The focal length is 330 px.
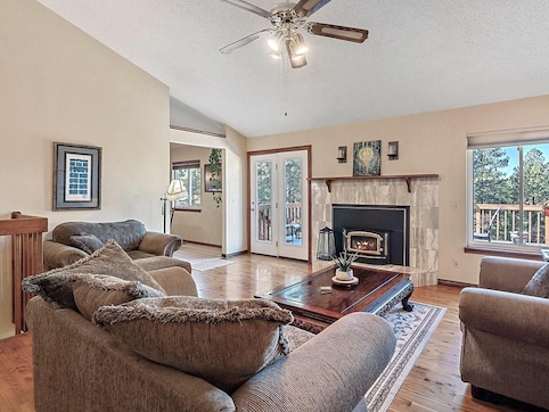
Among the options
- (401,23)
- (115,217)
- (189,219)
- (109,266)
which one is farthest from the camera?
(189,219)

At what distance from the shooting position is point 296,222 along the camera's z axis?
593cm

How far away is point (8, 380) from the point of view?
2.39m

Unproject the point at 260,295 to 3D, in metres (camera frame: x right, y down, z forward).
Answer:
(-0.10, 0.72, 2.70)

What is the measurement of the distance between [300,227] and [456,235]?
102 inches

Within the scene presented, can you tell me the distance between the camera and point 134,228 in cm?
423

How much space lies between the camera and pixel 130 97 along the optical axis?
176 inches

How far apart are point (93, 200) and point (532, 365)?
4471 millimetres

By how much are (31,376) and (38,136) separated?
247 centimetres

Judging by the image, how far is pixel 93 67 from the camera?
4.13 metres

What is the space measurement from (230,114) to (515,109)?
163 inches

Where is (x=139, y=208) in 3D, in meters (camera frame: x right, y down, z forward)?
(-1.83, 0.03, 4.68)

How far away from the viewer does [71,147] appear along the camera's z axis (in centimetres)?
396

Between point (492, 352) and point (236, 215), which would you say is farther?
point (236, 215)

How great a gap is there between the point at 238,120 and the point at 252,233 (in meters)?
2.23

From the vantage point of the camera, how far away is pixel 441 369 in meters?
2.24

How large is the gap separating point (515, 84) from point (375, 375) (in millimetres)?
3734

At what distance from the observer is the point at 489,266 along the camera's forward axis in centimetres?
262

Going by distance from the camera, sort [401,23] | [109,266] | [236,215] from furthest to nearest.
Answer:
[236,215], [401,23], [109,266]

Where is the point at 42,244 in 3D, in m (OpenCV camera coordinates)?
(-2.29, 0.37, 3.51)

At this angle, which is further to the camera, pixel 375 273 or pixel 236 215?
pixel 236 215

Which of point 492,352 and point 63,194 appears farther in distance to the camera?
point 63,194

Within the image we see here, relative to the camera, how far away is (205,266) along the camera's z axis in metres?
5.54
